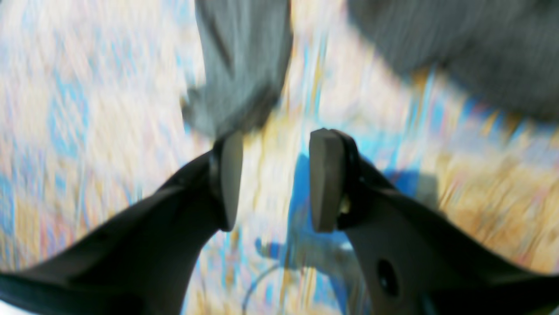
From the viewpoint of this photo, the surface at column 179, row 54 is 9.9 inches away.
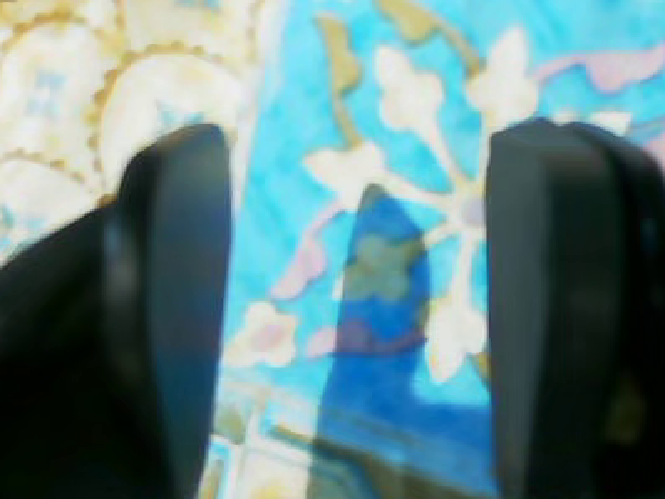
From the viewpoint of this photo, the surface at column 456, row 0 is 7.1 inches away.
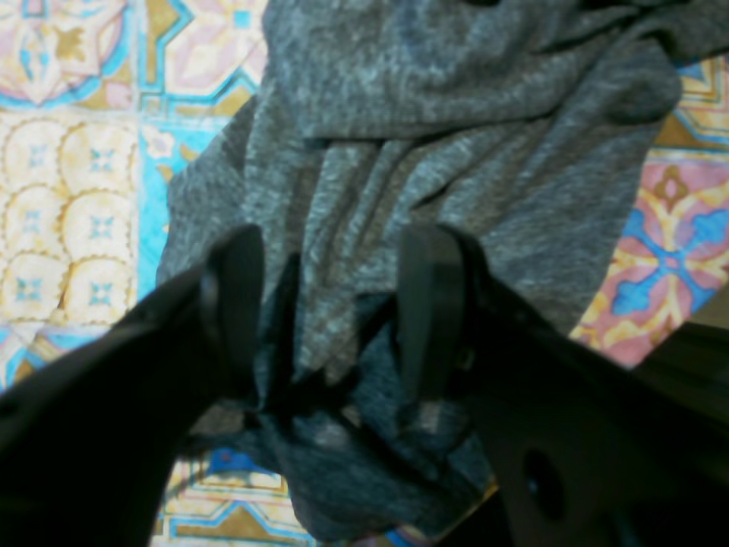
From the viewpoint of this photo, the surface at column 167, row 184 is 6.9 inches away.
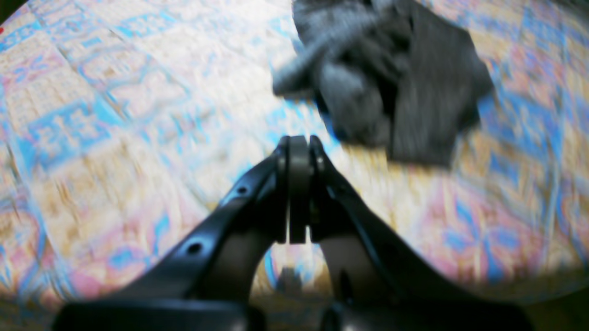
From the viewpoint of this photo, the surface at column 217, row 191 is 9.3 inches away.
